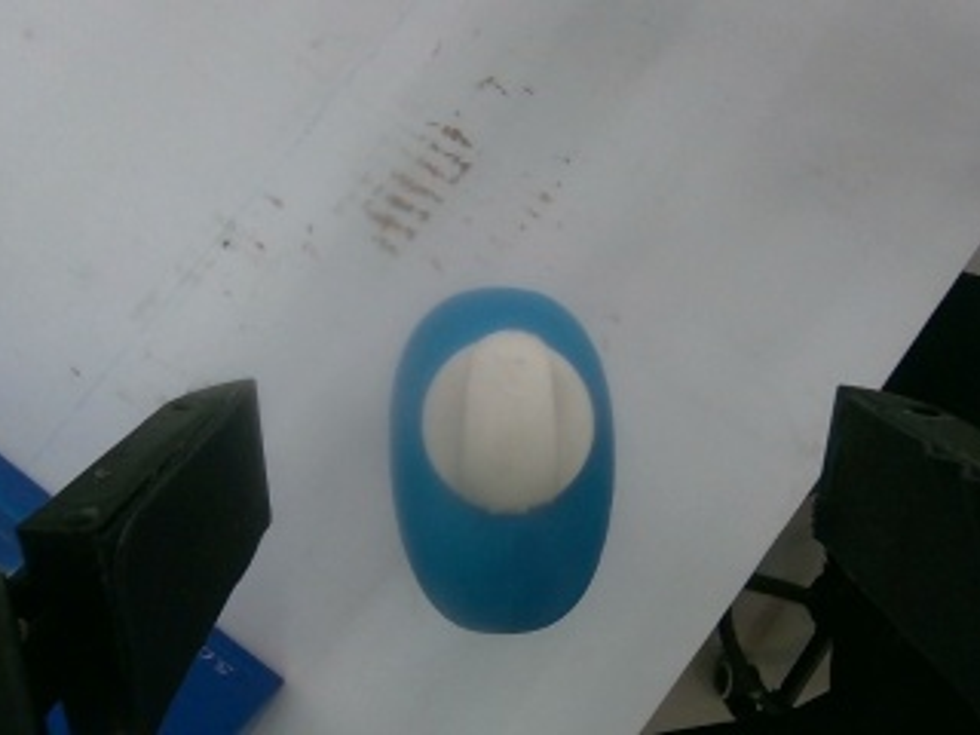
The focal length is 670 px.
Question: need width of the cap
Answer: 3.2cm

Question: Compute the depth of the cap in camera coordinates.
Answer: 11.7cm, roughly.

